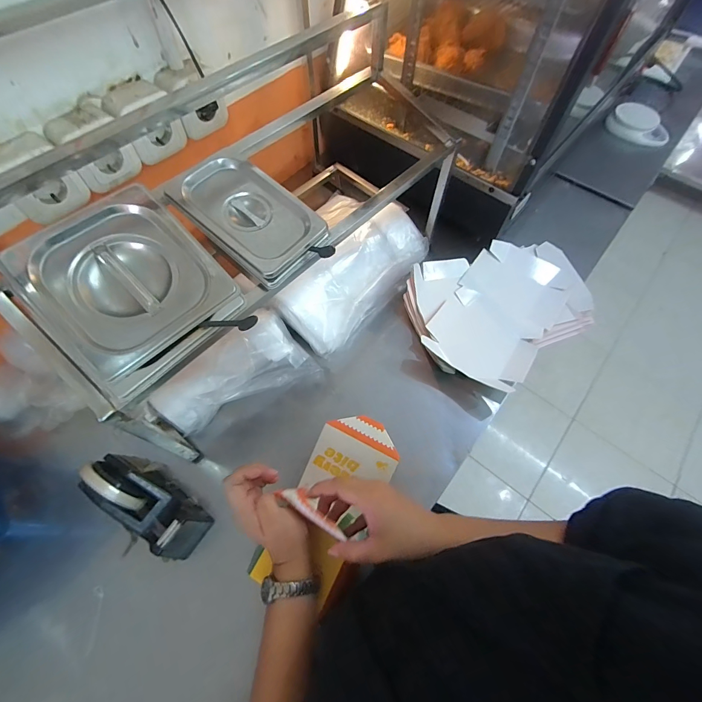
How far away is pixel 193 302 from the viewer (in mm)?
382

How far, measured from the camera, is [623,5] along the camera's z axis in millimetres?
406

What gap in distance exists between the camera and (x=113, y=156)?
48.7cm

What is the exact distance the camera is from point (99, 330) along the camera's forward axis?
1.152ft

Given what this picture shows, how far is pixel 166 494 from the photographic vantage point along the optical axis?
466 mm

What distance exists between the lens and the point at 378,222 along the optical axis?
655 mm

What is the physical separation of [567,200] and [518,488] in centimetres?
96.7

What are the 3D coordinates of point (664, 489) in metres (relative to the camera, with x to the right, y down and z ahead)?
(1.107, 0.489, 1.249)

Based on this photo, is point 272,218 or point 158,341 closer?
point 158,341

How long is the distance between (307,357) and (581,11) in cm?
59.4

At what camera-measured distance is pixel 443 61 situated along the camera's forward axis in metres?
0.659

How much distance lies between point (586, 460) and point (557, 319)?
1096 millimetres

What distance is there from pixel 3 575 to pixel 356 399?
60.7 centimetres

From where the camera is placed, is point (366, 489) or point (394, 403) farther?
point (394, 403)

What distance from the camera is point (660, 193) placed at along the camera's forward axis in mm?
1905

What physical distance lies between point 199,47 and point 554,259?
698 millimetres

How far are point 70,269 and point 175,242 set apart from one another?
104mm

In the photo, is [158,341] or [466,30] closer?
[158,341]

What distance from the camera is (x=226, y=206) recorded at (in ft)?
1.404

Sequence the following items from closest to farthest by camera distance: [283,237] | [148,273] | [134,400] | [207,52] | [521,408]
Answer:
[134,400] → [148,273] → [283,237] → [207,52] → [521,408]

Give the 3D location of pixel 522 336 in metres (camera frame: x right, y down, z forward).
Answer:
(0.305, -0.026, 0.628)

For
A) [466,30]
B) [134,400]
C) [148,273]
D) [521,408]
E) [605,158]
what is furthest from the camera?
[521,408]

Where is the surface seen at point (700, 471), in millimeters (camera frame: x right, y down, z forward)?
(1426, 492, 1445)
